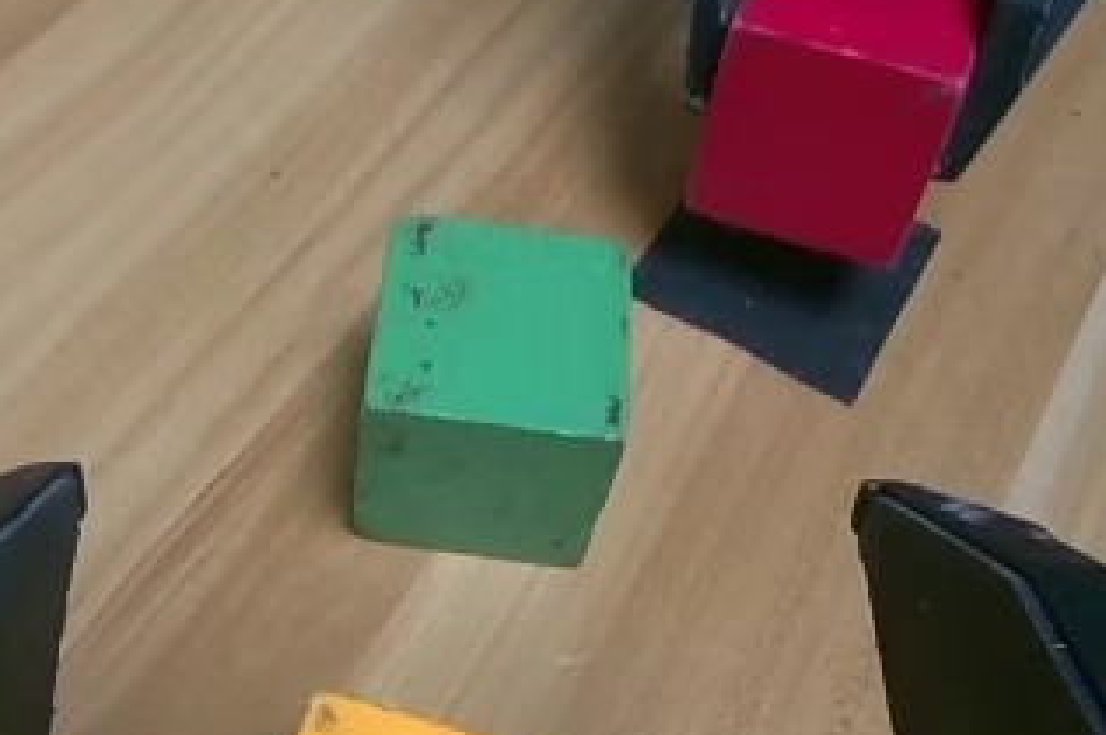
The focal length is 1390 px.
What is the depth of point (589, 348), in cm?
20.7
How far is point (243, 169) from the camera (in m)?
0.279
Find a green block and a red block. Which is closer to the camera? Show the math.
Green block: pixel (495, 418), depth ≈ 20.0 cm
Red block: pixel (852, 40), depth ≈ 22.2 cm
Compare the depths: 20.0 < 22.2
Answer: green block
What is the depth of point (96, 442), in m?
0.240
